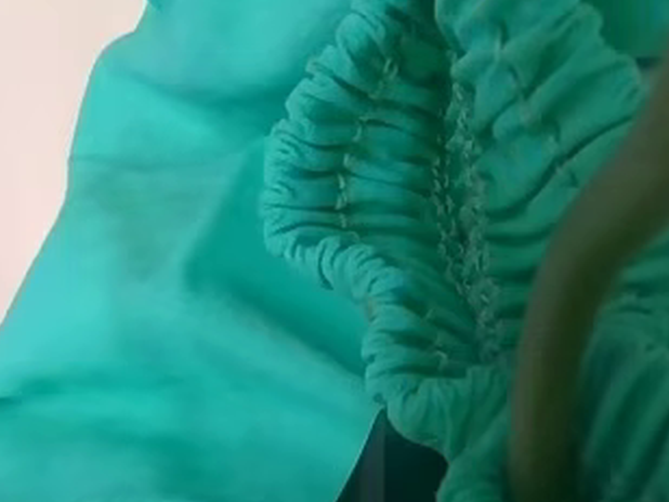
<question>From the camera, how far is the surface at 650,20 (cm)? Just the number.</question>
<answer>12.3</answer>
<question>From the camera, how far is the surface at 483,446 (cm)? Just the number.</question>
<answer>6.5</answer>
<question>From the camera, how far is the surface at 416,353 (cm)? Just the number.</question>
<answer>7.4</answer>
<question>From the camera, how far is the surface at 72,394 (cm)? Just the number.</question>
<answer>16.2</answer>
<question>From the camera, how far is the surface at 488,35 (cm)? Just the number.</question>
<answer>7.8</answer>
